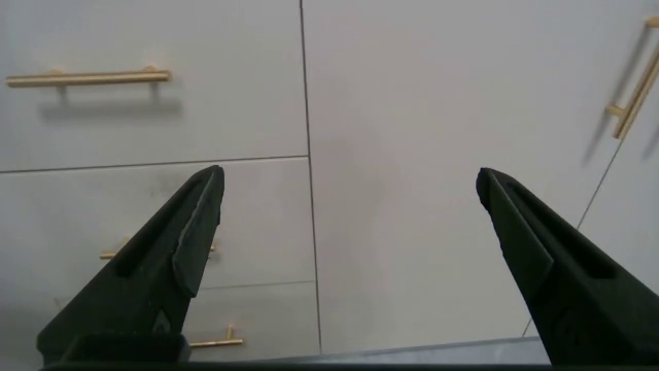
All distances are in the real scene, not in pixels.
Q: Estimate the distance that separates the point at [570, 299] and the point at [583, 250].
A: Roughly 1.4 cm.
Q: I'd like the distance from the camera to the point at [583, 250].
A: Roughly 8.5 cm.
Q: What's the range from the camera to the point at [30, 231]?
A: Roughly 44.2 cm.
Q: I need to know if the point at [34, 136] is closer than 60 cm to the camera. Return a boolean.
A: True
